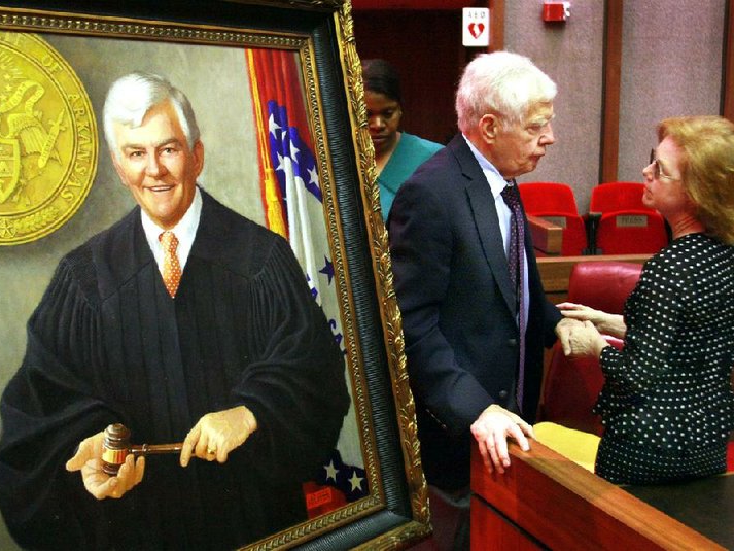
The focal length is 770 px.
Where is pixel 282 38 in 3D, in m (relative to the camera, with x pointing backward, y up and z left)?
(-1.02, 0.32, 0.11)

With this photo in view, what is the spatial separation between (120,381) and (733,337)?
48.6 inches

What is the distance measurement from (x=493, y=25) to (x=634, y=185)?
5.36 feet

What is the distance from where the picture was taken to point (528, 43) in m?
6.01

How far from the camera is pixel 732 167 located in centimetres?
151

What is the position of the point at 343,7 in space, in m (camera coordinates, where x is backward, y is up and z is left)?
(-1.06, 0.37, 0.03)

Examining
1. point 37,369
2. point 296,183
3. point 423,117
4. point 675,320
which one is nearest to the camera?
point 37,369

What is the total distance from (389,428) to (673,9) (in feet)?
20.1

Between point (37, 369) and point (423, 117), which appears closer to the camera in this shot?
point (37, 369)

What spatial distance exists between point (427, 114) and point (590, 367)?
5.19 metres

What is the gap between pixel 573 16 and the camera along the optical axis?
19.9 ft

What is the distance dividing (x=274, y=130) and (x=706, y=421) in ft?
3.58

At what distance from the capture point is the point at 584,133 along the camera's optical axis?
20.5 feet

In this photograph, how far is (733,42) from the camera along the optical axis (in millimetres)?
6201

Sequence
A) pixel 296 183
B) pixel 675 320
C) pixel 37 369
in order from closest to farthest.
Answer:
pixel 37 369, pixel 296 183, pixel 675 320

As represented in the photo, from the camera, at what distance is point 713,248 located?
1513 mm

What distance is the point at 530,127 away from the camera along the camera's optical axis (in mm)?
1657

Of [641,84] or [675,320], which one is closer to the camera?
[675,320]

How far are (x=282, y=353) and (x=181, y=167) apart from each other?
0.27 meters

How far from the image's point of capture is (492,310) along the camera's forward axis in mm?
1582

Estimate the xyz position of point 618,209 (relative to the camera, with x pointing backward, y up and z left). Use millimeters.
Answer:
(-5782, 496, -1892)

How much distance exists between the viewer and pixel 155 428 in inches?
34.2

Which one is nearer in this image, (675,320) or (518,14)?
(675,320)
